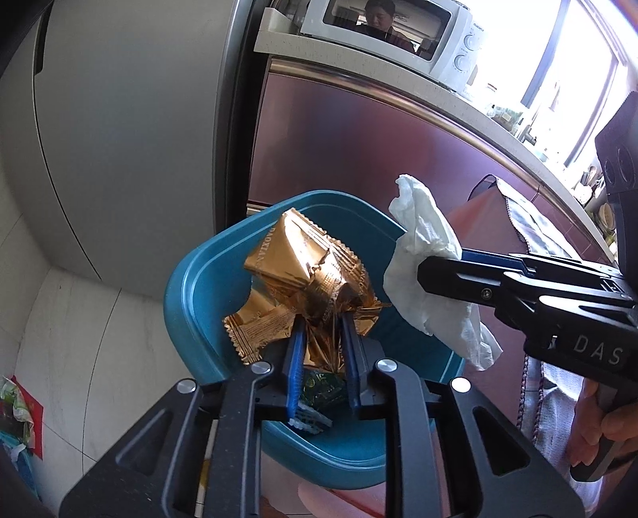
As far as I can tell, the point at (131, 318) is 25 inches from the camera.
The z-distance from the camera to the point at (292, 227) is 5 inches.
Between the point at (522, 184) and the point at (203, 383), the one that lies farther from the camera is the point at (522, 184).
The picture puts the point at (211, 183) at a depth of 15 inches.
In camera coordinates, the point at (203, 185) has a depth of 15 inches.
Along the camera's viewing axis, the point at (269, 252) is 4 inches out.
